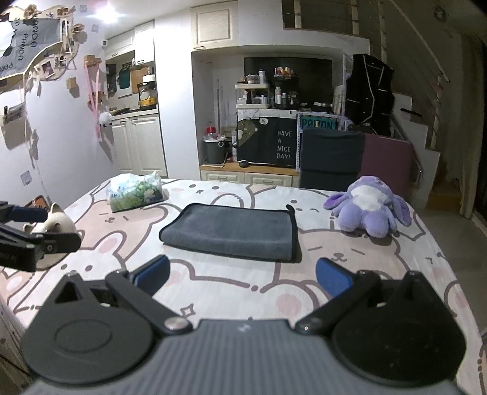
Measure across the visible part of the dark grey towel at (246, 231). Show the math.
True size ≈ 31.3 cm
Edges: (160, 230), (297, 233)
Size in the image = √((297 - 160)² + (233 - 230)²) = 137 px
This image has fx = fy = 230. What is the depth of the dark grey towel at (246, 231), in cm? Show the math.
Depth = focal length × true size / size in the image = 230 × 31.3 / 137 = 52.5 cm
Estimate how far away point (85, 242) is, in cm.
49.8
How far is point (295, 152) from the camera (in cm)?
219.5
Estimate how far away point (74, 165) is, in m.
0.948
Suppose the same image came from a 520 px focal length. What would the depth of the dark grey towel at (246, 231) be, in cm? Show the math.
Depth = focal length × true size / size in the image = 520 × 31.3 / 137 = 118.8 cm
